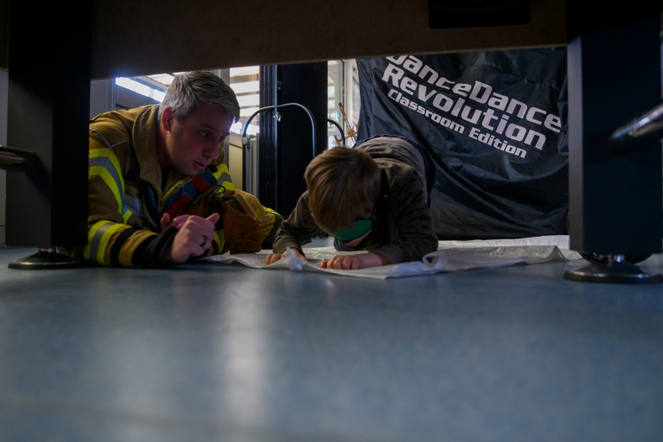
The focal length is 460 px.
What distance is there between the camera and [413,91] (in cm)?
338

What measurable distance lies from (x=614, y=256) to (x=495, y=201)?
2.41 metres

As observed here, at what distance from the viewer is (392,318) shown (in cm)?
56

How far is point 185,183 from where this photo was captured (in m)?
1.49

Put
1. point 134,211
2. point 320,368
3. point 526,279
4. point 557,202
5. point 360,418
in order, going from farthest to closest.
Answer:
point 557,202 → point 134,211 → point 526,279 → point 320,368 → point 360,418

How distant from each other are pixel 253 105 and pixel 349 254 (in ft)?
14.1

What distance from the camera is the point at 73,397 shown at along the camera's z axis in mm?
314

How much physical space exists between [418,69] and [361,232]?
7.89 ft

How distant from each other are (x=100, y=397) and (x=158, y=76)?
10.9 feet

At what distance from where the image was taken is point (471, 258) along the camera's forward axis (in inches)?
48.0

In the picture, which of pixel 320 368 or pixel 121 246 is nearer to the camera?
pixel 320 368

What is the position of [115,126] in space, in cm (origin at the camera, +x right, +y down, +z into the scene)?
(-62, -27, 132)

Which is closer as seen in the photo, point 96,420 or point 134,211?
point 96,420

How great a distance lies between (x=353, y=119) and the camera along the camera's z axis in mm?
8109

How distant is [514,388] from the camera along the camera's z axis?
324mm

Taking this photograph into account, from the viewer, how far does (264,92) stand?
10.3ft

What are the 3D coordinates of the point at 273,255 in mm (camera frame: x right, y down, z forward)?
(-154, 92, 1225)

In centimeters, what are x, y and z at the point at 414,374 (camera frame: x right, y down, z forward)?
(6, 12, 36)

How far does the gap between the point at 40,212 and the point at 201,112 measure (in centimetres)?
54

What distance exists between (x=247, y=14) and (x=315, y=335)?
0.76m

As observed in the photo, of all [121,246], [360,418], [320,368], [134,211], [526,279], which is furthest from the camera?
[134,211]

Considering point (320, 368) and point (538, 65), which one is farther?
point (538, 65)

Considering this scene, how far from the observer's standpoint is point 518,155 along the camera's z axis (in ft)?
10.4
